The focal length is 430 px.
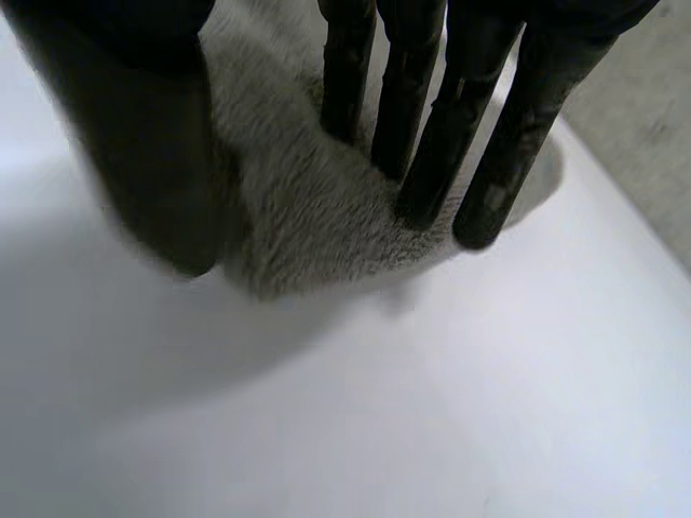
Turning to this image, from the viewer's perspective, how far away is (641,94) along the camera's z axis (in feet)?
1.728

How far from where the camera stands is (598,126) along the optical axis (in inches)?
22.20

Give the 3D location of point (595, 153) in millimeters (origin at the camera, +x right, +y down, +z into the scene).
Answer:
(344, -138, 572)

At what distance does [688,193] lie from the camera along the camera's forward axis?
1.707 feet

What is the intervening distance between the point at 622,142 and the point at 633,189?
63 mm

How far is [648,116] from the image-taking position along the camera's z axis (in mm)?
527

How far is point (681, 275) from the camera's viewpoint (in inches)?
20.22

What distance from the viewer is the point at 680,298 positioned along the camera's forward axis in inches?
17.92

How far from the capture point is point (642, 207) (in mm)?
553

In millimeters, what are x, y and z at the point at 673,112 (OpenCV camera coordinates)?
(403, -174, 512)

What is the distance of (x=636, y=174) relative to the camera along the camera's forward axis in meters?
0.549

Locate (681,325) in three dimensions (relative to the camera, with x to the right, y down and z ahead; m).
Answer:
(0.319, 0.066, 0.396)

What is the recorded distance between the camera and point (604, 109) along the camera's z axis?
555mm
